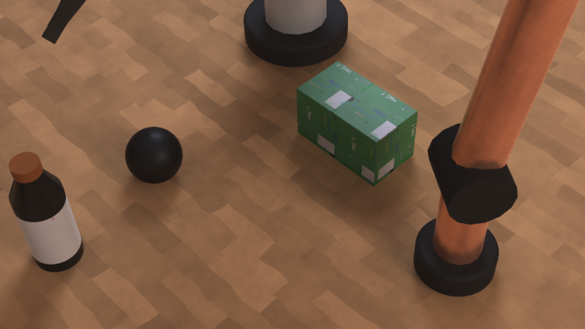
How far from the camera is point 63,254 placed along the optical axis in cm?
89.1

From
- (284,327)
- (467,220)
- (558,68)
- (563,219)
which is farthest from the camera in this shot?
(558,68)

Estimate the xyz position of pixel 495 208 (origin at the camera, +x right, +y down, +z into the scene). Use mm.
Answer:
(189, 41, 776)

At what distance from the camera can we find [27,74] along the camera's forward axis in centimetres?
113.0

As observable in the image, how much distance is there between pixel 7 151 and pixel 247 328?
0.400m

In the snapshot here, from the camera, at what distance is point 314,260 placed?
908 millimetres

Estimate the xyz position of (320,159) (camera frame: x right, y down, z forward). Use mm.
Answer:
(34, -6, 1008)

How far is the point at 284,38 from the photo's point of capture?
3.640 feet

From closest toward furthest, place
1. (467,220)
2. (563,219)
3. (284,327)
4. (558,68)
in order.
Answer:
(467,220), (284,327), (563,219), (558,68)

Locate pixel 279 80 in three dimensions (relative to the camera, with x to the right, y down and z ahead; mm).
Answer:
(-17, -111, 1106)

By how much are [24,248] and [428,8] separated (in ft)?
2.123

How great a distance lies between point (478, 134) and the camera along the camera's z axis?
2.380 ft

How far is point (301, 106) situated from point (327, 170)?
0.083m

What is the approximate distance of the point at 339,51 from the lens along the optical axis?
113.7 cm

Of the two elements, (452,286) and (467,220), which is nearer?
(467,220)

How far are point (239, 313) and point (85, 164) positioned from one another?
291 millimetres

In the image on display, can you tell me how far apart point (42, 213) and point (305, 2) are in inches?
17.52

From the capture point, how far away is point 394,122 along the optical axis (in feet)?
3.089

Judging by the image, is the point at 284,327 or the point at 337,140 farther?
the point at 337,140

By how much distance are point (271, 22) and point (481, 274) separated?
1.511 feet

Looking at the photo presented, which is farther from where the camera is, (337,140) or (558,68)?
(558,68)

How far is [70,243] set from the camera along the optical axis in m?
0.890

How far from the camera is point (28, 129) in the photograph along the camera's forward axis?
41.64 inches
